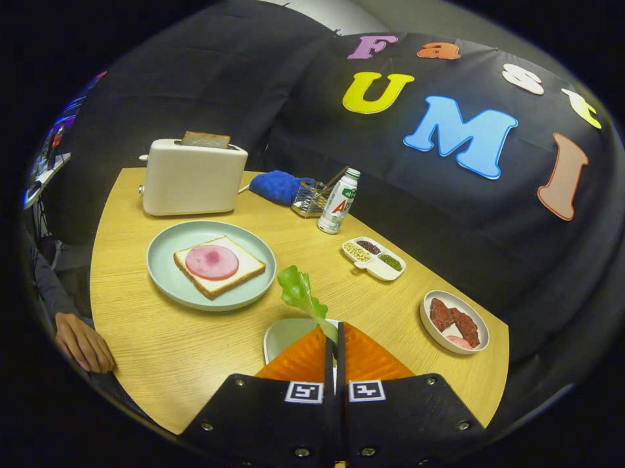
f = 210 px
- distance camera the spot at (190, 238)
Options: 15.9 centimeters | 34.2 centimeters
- 34.2 centimeters
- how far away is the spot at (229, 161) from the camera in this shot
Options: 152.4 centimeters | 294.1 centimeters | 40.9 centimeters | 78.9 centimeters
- 40.9 centimeters
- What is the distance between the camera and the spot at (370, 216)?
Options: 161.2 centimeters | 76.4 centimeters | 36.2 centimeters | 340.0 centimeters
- 76.4 centimeters
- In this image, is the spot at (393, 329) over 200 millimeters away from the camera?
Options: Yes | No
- Yes
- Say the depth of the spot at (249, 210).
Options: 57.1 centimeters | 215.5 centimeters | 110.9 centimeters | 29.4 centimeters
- 57.1 centimeters
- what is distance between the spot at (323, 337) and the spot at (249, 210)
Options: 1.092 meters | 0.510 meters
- 0.510 meters
